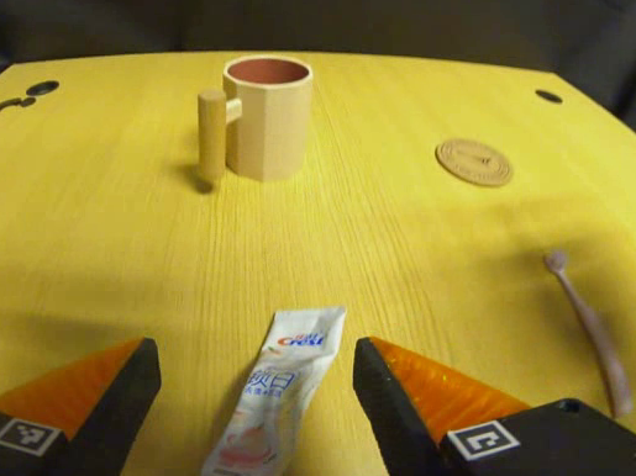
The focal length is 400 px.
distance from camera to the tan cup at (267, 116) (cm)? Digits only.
29.1
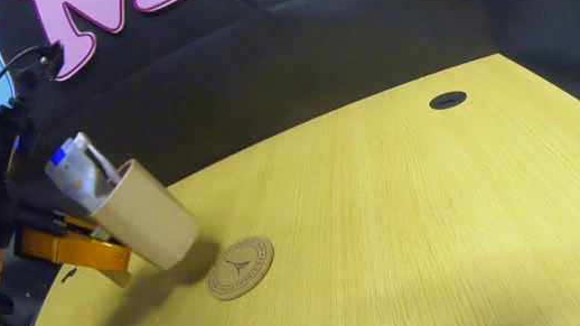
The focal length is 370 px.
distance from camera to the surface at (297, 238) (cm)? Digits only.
36.1
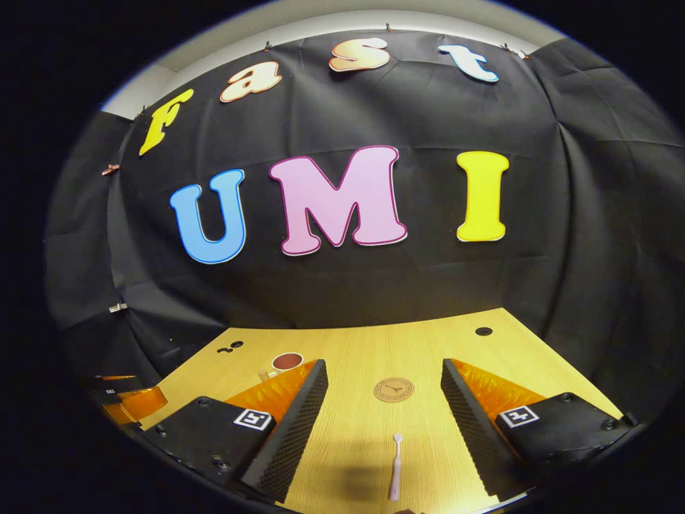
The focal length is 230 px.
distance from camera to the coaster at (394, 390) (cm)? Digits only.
41.6
